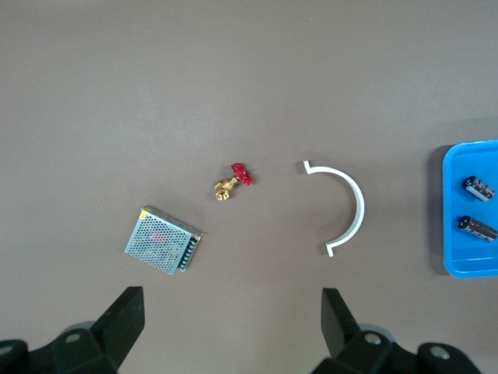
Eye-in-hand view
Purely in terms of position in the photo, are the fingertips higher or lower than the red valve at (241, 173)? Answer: Lower
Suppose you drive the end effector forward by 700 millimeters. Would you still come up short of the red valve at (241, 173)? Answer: No
